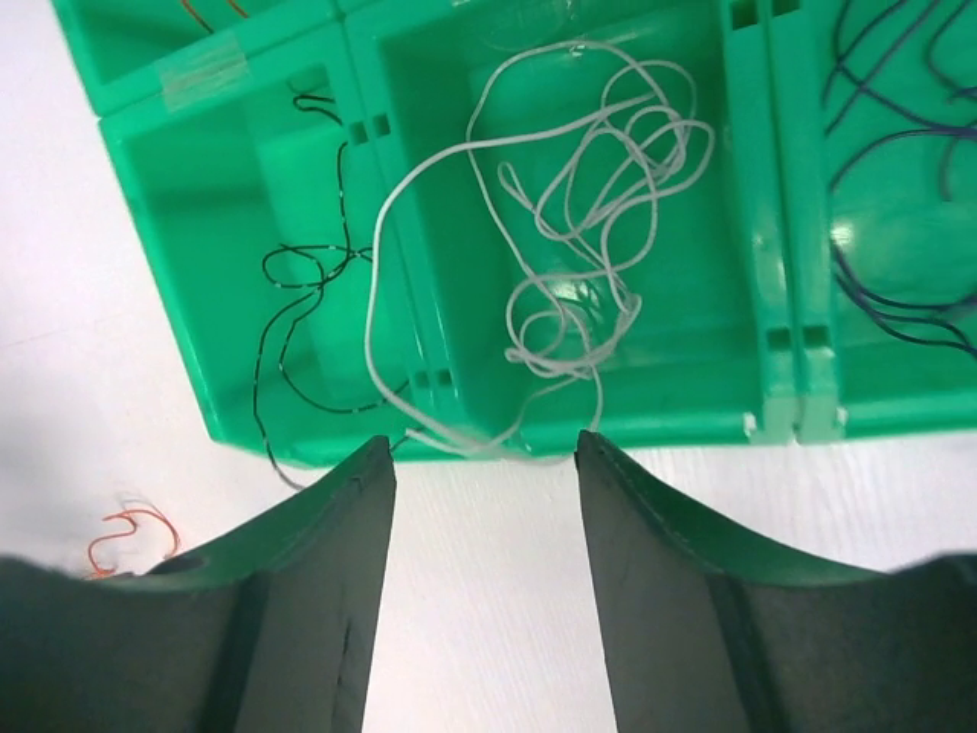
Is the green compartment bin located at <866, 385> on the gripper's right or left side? The lateral correction needed for the green compartment bin located at <866, 385> is to the right.
